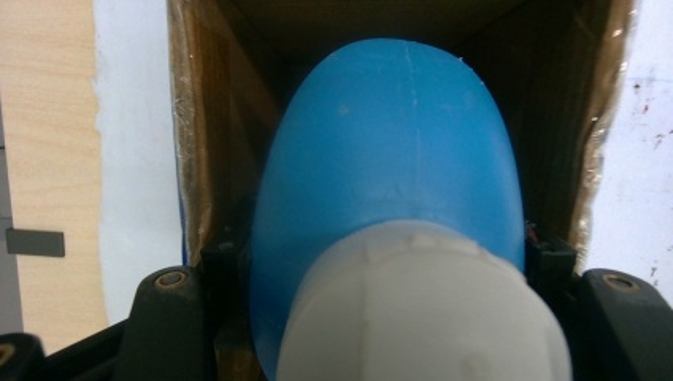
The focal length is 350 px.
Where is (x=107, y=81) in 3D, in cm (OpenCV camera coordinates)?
(-16.2, -7.7, 24.1)

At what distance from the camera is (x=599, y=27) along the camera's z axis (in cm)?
7.8

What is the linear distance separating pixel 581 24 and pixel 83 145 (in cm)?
31.0

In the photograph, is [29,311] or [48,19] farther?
[29,311]

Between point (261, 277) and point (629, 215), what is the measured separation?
290mm

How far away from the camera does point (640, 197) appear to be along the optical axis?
24.8 cm

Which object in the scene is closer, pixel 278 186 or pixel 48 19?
pixel 278 186

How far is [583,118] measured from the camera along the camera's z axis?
3.22 inches

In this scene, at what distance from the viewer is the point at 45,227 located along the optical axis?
0.897ft

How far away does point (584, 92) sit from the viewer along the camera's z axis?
0.267 feet

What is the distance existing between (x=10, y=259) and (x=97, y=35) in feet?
0.65

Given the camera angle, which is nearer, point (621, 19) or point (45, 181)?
point (621, 19)

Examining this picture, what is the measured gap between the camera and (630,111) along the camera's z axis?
9.38 inches

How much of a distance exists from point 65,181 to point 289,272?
0.925 ft

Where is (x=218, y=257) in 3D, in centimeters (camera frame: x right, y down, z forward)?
(-2.5, 1.4, 7.2)

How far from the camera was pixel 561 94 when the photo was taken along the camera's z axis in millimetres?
91

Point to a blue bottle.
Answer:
(389, 151)

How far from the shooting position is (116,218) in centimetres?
25.4
